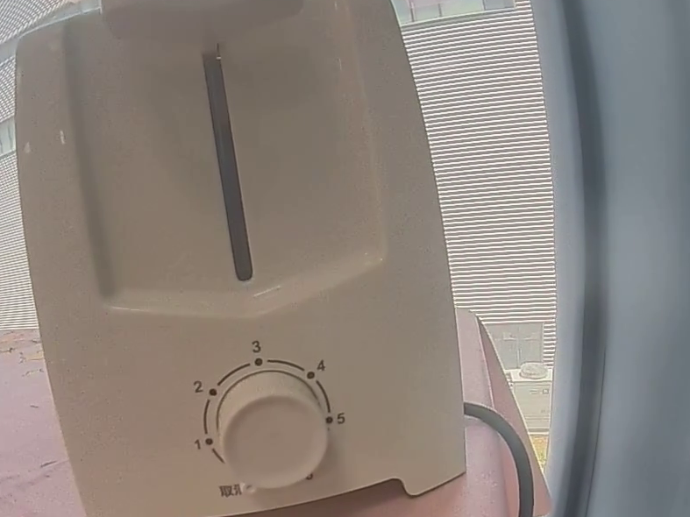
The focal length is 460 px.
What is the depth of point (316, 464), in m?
0.121
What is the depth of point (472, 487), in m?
0.147
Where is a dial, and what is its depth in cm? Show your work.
Pixel: (269, 423)
Edges: (266, 371), (276, 487)
Size in the image = √((276 - 266)² + (487 - 371)²) = 116 px
Real size ≈ 3.2 cm
Depth = focal length · real size / size in the image = 460 · 3.2 / 116 = 12.7 cm
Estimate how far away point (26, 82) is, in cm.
10.7
